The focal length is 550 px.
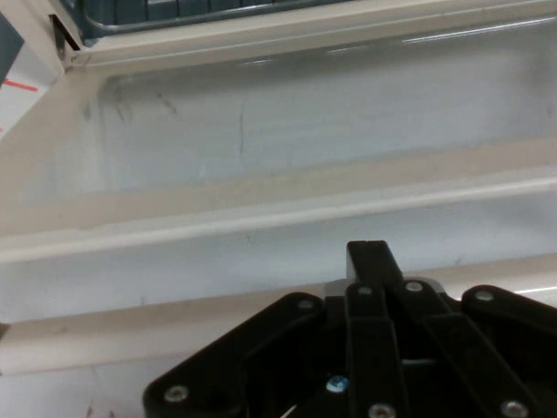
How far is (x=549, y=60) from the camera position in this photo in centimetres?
42.0

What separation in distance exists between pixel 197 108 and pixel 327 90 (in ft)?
0.335

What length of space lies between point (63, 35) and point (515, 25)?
1.129 ft

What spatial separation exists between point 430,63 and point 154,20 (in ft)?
0.704

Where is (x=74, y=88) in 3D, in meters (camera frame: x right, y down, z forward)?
(-0.154, -0.091, 0.420)

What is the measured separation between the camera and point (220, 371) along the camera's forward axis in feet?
0.378

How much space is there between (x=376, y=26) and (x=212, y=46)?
0.420ft

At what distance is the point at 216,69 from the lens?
44.3 cm

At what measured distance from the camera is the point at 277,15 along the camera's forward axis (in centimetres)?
42.0

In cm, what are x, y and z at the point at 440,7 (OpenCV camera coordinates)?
(12.1, -15.1, 41.5)

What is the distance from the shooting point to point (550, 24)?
1.426 feet

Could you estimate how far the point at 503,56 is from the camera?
42.5 centimetres

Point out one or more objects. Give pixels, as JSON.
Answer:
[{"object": "door glass", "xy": [306, 136]}, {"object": "cream handle bar", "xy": [123, 332]}]

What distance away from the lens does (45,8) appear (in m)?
0.378

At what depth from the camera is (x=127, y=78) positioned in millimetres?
442
